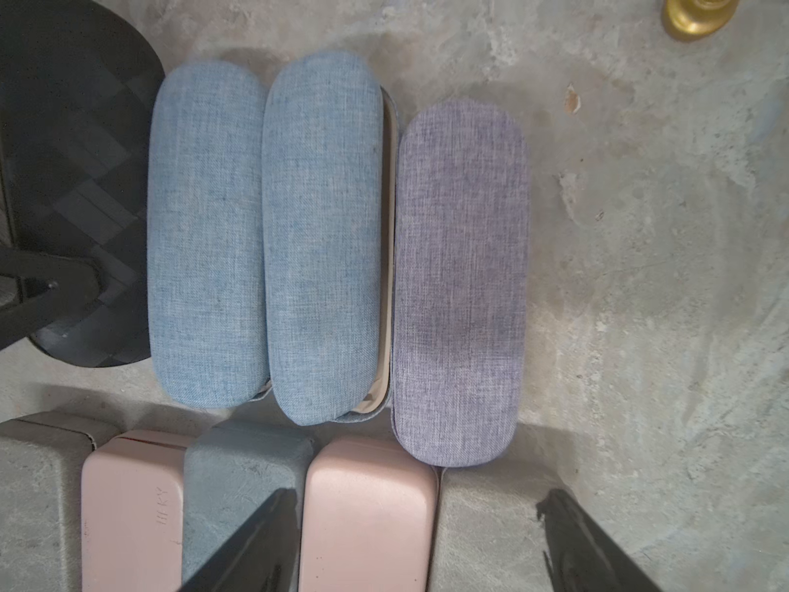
(1) Is the pink case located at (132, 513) less than 8 centimetres from the gripper's fingertips? Yes or no?
Solution: No.
